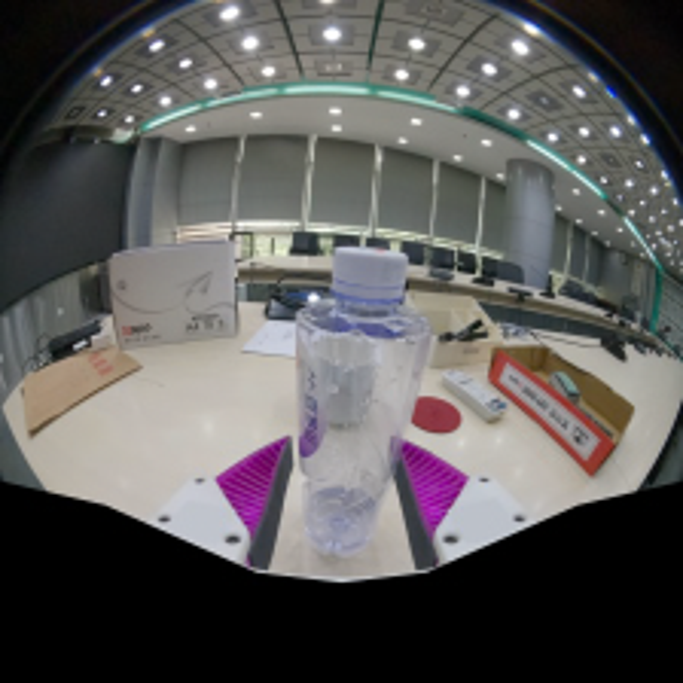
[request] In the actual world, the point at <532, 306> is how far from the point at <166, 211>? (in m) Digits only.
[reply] 5.68
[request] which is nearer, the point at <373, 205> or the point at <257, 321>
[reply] point at <257, 321>
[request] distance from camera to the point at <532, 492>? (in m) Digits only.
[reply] 0.22
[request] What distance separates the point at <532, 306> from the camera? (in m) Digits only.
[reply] 1.90
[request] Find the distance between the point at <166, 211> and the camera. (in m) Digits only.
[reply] 3.69
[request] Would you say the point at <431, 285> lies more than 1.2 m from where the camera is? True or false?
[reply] True.
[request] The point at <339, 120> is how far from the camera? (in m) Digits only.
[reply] 3.23
